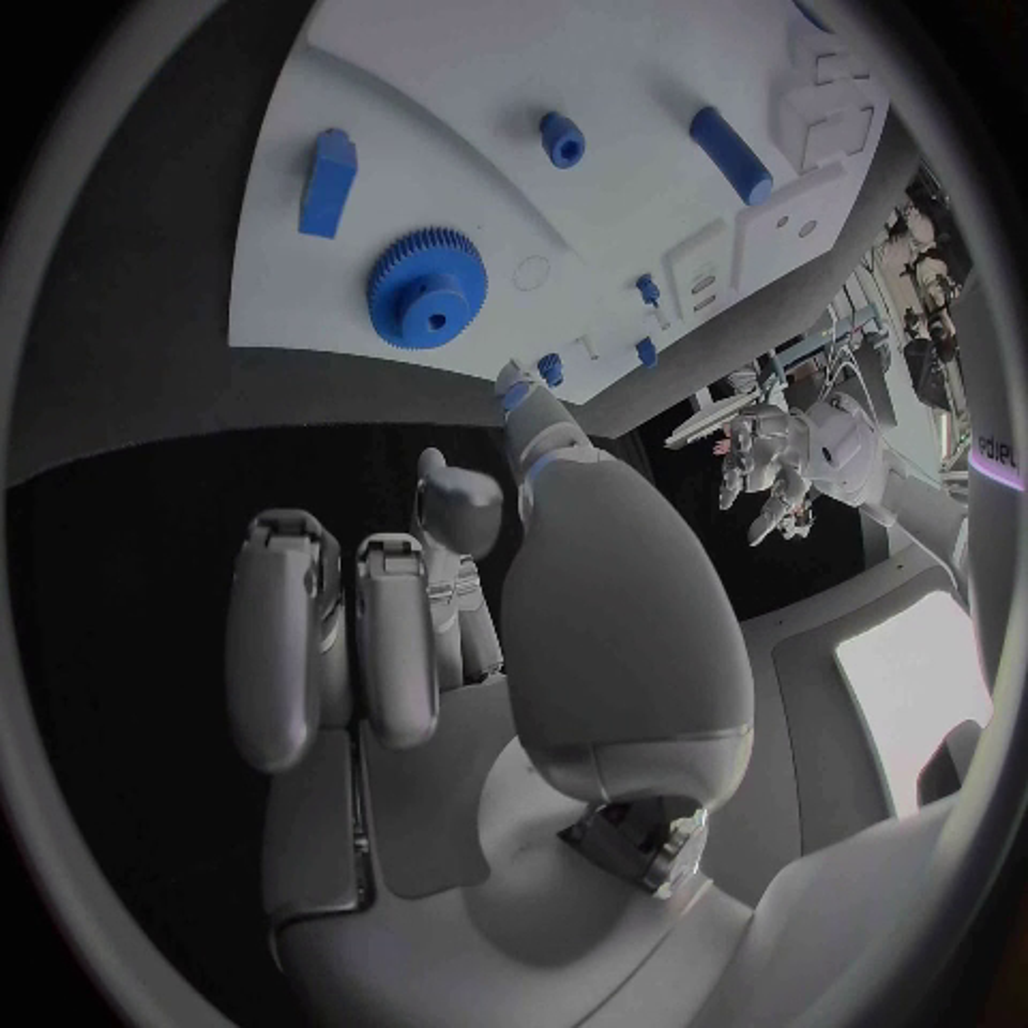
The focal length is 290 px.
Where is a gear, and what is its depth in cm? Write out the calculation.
Position in the image: (427, 290)
Opposite edges: (427, 230), (427, 348)
Apparent size = 348 − 230 = 118 px
Real size ≈ 4.6 cm
Depth = focal length × real size / apparent size = 290 × 4.6 / 118 = 11.3 cm
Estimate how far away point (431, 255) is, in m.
0.099
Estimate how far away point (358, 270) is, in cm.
10.1
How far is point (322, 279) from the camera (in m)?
0.095
